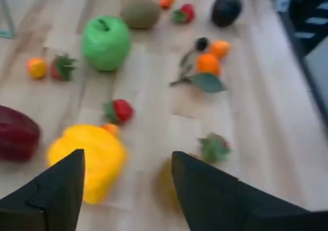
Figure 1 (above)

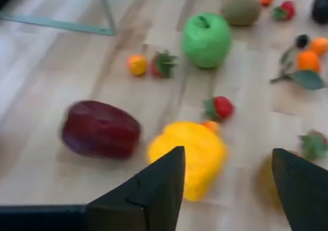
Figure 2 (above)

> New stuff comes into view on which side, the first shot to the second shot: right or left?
left
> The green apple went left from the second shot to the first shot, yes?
yes
